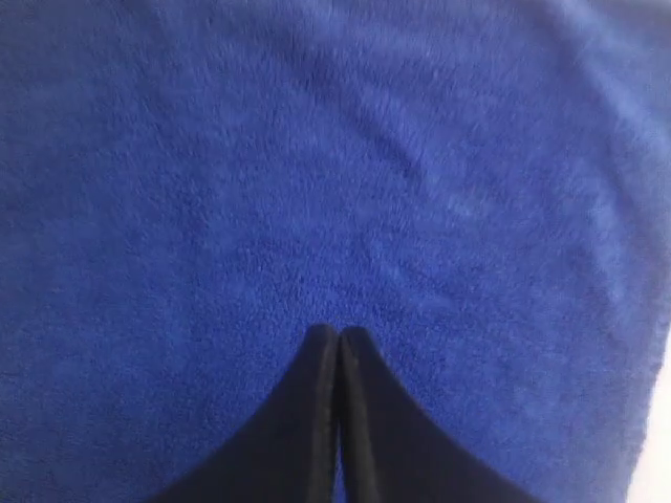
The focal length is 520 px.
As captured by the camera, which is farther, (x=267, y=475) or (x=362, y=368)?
(x=362, y=368)

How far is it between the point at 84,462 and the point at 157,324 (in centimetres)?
4.8

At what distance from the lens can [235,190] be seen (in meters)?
0.167

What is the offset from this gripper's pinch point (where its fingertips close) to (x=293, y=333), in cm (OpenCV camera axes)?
(-1.5, -0.1, 4.6)

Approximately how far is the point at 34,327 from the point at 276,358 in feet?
0.249

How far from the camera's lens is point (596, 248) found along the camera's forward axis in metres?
0.171

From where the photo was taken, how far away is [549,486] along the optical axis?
0.169 m

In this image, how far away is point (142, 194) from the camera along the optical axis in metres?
0.166

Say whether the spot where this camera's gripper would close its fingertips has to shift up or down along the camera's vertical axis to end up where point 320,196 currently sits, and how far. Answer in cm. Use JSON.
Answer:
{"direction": "up", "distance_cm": 4.5}

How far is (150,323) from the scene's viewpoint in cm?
16.5

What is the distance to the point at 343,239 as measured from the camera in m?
0.168

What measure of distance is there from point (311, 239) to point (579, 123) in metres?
0.096

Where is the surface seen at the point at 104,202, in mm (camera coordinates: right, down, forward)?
(-73, -9, 165)

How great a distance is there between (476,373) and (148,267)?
0.364 ft

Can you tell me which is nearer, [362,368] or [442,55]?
[362,368]

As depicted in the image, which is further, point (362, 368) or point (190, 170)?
point (190, 170)

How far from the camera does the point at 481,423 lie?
0.168 meters

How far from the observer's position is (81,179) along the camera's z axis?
0.165 metres

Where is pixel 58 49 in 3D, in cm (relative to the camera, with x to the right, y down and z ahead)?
(-8.8, -5.8, 16.7)

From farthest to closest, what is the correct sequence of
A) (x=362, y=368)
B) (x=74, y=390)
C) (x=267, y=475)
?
(x=74, y=390), (x=362, y=368), (x=267, y=475)

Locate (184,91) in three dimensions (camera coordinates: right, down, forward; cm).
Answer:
(-4.8, -4.5, 16.7)

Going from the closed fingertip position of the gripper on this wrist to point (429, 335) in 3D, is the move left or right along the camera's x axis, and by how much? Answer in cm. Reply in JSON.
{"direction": "right", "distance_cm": 2.9}

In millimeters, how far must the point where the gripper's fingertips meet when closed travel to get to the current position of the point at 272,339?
50

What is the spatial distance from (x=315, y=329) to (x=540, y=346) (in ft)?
0.304

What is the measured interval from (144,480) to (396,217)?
0.115 m

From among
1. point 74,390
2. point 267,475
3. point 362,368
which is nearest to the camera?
point 267,475

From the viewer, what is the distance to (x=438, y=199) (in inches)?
6.66
